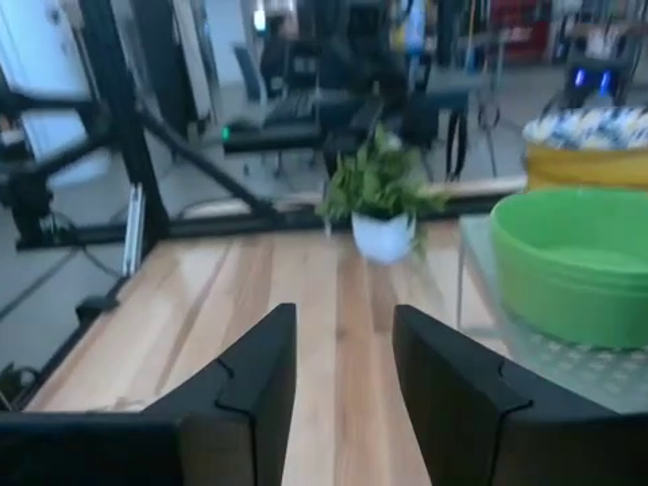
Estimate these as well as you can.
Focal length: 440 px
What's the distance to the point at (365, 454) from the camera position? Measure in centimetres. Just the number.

35.9

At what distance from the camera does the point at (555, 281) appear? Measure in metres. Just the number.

0.238

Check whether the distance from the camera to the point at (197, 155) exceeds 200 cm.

No

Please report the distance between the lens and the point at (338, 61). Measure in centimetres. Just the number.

51.3

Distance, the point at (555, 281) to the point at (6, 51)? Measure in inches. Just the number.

152.1

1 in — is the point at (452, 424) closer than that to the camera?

No

